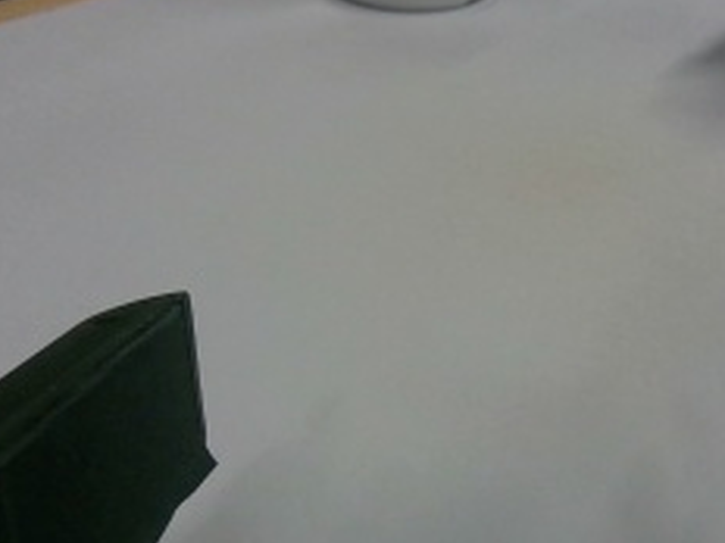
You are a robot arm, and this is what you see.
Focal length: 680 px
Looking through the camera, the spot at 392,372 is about 20.5 cm away.
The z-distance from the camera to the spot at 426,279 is 23.8 cm.
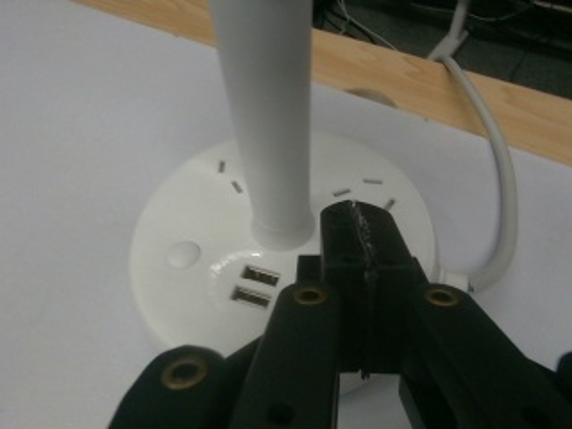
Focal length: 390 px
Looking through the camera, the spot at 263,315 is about 12.9 cm away.
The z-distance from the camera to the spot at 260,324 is 12.7 cm.
